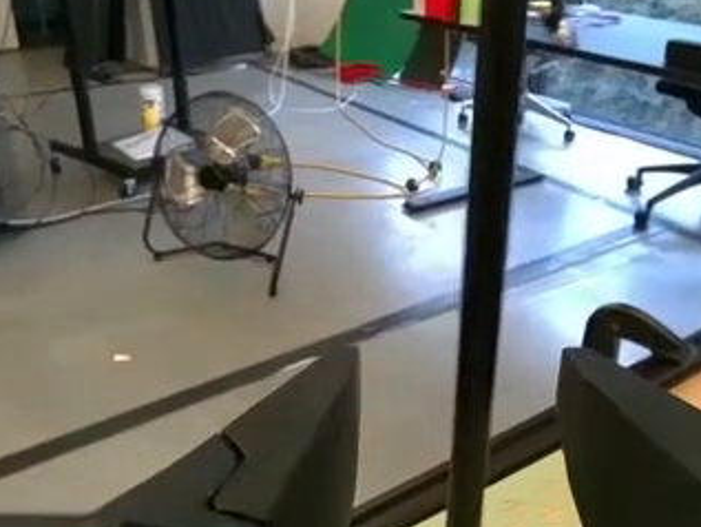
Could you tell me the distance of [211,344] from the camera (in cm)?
211.7

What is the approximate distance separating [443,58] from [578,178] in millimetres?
1636

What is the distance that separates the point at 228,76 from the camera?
478.1cm

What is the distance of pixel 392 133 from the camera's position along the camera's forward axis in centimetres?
392.8

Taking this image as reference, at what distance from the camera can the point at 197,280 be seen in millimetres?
2466

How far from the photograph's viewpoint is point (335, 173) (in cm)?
337.9

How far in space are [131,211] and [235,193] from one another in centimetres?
74.9

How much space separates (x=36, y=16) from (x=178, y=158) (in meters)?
3.004

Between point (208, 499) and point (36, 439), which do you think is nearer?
point (208, 499)

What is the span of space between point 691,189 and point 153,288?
236.1 cm

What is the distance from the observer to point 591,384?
0.090 meters

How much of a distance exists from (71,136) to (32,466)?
2.106 metres

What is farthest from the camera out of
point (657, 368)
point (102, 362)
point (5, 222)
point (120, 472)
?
point (5, 222)

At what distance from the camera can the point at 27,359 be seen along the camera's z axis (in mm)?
2050

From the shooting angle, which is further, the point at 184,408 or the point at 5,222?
the point at 5,222

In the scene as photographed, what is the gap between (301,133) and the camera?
3.919 meters

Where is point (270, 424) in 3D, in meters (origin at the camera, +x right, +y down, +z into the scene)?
(-0.008, 0.017, 0.078)

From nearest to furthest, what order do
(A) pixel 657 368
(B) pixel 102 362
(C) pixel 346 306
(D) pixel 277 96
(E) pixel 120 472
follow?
(A) pixel 657 368
(E) pixel 120 472
(B) pixel 102 362
(C) pixel 346 306
(D) pixel 277 96

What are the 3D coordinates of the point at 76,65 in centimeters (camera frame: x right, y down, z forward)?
(-116.3, -84.3, 309.1)

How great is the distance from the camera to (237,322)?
2.232 meters

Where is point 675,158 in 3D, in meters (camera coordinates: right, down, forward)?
(1.586, -0.513, 3.389)

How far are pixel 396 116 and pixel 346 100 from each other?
0.486 m

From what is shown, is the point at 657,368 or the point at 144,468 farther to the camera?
the point at 144,468
